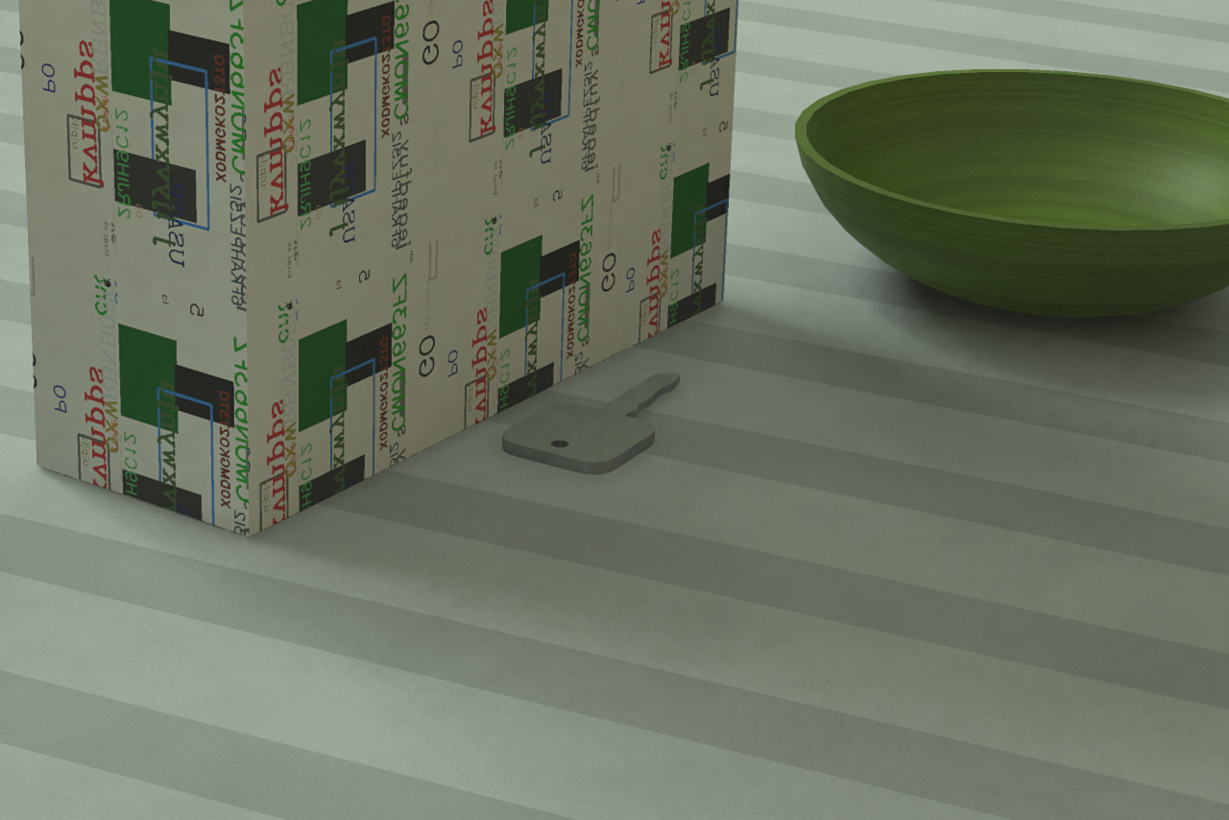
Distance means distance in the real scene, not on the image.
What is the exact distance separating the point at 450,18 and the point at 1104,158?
0.835 ft

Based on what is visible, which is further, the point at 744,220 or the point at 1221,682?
the point at 744,220

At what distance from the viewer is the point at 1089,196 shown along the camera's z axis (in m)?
0.83

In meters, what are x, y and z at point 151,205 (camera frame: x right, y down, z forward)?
(-0.092, -0.041, 0.618)

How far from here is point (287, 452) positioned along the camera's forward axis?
0.63m

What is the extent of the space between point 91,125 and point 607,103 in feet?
0.43

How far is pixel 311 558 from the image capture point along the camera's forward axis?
62.3 cm

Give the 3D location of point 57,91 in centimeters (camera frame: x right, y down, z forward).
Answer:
(-11.2, -6.4, 62.3)

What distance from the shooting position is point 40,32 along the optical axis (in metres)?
0.62

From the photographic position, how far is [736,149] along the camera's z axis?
0.89m

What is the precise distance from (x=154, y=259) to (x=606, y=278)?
13.4 centimetres

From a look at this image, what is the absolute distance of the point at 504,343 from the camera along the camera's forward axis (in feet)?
2.27

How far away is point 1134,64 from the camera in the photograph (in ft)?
3.24

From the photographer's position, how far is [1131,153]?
83.6cm

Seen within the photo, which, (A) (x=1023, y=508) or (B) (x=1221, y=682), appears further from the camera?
(A) (x=1023, y=508)

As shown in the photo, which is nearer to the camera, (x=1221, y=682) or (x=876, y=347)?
(x=1221, y=682)

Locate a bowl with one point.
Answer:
(1030, 174)

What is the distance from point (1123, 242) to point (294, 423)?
8.22 inches
